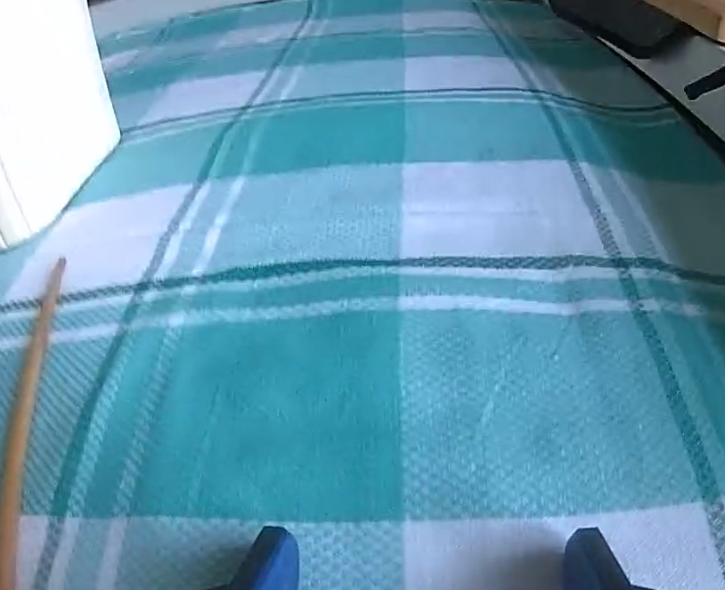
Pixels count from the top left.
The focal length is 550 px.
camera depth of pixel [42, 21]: 22.3 centimetres
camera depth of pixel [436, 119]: 28.9 centimetres
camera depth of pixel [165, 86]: 40.0 centimetres
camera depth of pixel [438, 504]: 12.4 centimetres
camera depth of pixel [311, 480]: 13.3 centimetres
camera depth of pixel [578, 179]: 23.6 centimetres
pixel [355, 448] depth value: 13.9 centimetres
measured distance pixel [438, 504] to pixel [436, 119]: 22.2 centimetres
